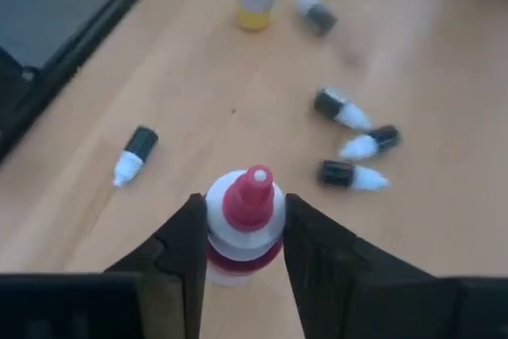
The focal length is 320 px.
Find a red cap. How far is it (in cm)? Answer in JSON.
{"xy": [247, 200], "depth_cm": 8.8}
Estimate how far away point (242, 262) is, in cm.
10.6
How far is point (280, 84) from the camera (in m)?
0.284
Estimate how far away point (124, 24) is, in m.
0.313
